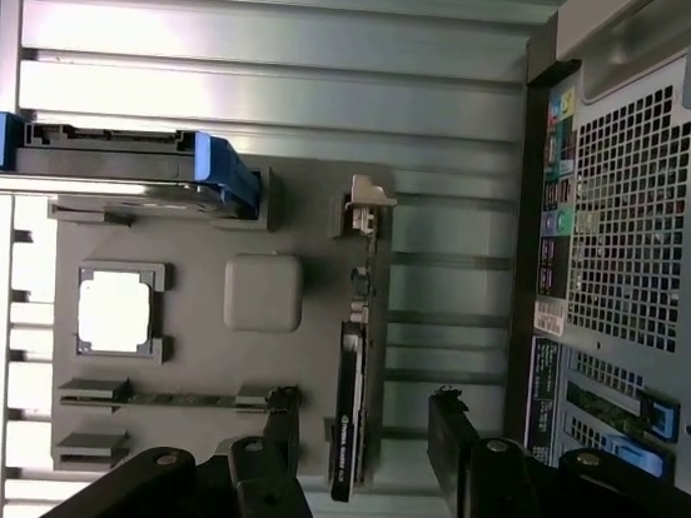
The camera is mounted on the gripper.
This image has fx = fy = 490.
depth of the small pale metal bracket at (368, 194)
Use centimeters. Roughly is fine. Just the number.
20

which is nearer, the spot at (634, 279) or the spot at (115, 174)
spot at (115, 174)

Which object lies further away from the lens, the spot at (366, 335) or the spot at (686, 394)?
spot at (366, 335)

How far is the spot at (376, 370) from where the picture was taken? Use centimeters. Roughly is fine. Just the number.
33

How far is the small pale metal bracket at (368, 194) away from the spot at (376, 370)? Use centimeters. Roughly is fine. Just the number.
16

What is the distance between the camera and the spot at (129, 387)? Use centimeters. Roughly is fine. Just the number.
32

